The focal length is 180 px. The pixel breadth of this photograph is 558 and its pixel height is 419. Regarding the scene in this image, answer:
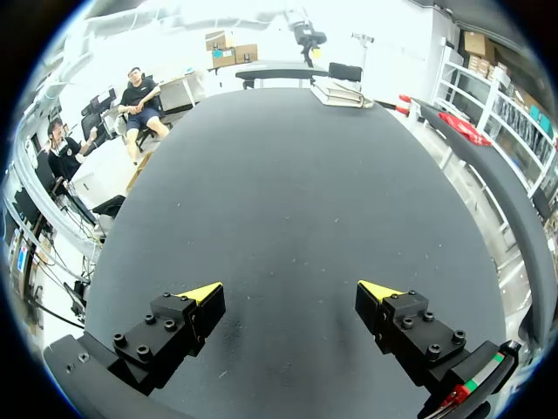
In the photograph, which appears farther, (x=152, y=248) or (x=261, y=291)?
(x=152, y=248)

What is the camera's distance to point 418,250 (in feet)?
0.657

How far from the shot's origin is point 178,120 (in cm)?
226.4

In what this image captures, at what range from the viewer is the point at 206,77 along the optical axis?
1819mm

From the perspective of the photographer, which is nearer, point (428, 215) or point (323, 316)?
point (323, 316)

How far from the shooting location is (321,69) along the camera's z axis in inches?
43.53

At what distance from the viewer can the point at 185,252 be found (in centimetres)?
19.4

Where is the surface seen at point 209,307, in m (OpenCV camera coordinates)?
(-0.046, 0.053, 0.091)

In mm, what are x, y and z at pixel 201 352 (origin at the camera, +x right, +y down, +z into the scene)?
(-85, 132, 129)

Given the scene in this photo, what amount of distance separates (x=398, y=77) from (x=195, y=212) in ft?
12.576

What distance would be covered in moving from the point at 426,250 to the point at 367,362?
0.547ft

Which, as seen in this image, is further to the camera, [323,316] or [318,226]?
[318,226]

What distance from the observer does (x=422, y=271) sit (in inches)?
7.20

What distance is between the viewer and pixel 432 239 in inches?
8.27

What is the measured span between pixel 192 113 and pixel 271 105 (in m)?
0.264

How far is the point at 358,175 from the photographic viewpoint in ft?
0.926

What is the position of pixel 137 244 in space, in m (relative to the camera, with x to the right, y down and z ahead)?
(-0.215, 0.040, 0.195)

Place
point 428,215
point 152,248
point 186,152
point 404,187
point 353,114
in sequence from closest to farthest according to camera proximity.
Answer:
point 152,248, point 428,215, point 404,187, point 186,152, point 353,114

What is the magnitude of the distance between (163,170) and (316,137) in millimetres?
317

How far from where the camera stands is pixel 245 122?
15.63 inches

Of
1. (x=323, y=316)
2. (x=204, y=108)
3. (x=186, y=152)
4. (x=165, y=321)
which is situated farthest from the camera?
(x=204, y=108)

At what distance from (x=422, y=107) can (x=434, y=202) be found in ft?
3.370

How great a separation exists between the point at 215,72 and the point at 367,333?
2885 mm
